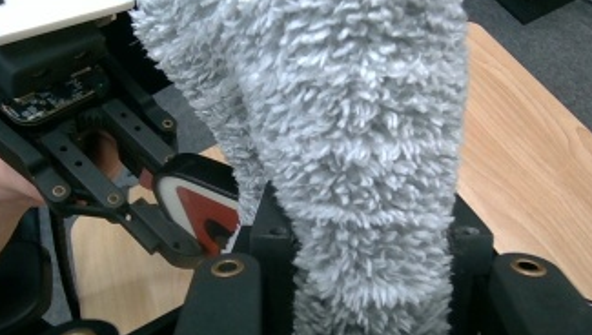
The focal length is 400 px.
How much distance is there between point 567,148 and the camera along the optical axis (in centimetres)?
40.3

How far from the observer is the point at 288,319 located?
7.8 cm

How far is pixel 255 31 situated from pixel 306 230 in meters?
0.037

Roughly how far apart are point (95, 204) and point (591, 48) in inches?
57.48

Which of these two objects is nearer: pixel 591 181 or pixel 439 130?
pixel 439 130

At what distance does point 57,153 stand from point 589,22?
154.2 centimetres

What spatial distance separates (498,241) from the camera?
1.236ft

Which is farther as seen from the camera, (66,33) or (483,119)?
(483,119)

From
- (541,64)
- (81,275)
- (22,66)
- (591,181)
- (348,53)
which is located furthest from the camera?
(541,64)

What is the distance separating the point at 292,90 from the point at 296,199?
0.020 m

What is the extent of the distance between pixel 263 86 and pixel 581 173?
433mm

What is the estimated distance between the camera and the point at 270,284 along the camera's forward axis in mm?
77

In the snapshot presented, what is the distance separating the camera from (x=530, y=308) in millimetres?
58

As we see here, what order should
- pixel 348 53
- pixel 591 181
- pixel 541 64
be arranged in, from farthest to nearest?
pixel 541 64
pixel 591 181
pixel 348 53

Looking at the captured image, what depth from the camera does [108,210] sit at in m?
0.187

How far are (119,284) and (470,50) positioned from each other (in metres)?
0.518

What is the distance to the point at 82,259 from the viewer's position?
1.637 feet

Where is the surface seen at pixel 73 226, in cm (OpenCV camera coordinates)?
(-28.6, 7.7, 52.7)

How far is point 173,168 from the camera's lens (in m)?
0.162

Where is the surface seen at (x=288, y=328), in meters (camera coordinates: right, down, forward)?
(-0.001, 0.032, 0.078)

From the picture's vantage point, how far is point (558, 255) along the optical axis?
355 mm

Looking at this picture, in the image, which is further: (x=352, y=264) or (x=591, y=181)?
(x=591, y=181)

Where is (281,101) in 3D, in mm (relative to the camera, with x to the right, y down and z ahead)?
(-3, -12, 74)
